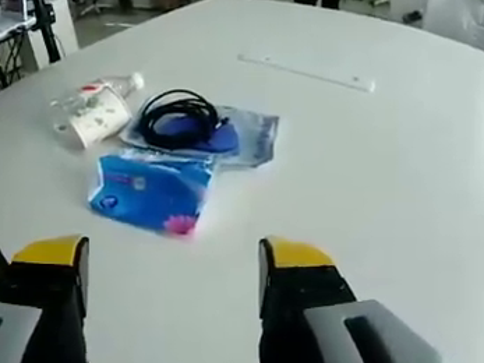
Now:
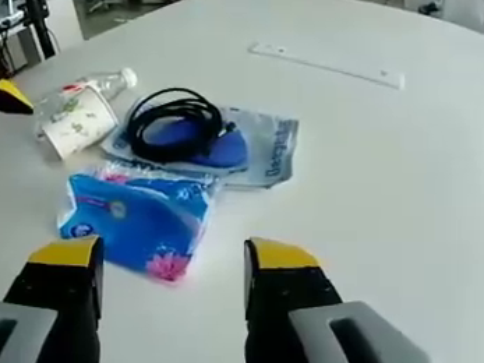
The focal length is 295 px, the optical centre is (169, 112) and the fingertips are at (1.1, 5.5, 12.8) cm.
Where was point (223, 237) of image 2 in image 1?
[223, 204]
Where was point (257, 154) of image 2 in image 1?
[246, 141]
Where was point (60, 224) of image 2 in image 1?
[90, 197]
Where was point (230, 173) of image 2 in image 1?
[225, 157]
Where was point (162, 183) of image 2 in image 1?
[173, 163]
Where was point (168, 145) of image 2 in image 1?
[174, 136]
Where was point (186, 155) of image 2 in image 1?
[189, 143]
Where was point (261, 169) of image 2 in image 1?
[249, 153]
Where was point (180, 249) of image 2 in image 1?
[190, 210]
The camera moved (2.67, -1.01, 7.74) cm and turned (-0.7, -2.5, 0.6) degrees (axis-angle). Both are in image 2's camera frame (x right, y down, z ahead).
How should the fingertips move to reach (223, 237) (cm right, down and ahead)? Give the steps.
In image 1: (223, 204)
Lens distortion: too large to triangulate
Depth by eye ≈ 23.2 cm
Right of the camera ≈ 4.5 cm
Down from the camera ≈ 10.7 cm
Offset = (right, down, depth) - fingertips = (4.5, 10.7, 23.2) - (1.1, 5.5, 12.8) = (3.4, 5.2, 10.4) cm
Would closing now pinch that exact spot? no
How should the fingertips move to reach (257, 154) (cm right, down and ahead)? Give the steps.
In image 1: (246, 141)
Lens distortion: small
With the camera's turn undone = (246, 141) rotated by (0.7, 2.5, -0.6) degrees = (260, 137)
Parallax in y = 137 - 154 = -17 px
Pixels from centre = 137 - 112 = 25 px
Depth = (focal length · move down - pixels from centre · move ahead) / parallax = (295 · (-1.01) - 25 · 7.74) / (-17) = (-297.95 - 193.5) / (-17) = -491.45 / (-17) = 28.9 cm
Right of the camera ≈ 8.9 cm
Down from the camera ≈ 4.3 cm
Offset = (right, down, depth) - fingertips = (8.9, 4.3, 28.9) - (1.1, 5.5, 12.8) = (7.8, -1.2, 16.1) cm
Would closing now pinch that exact spot? no
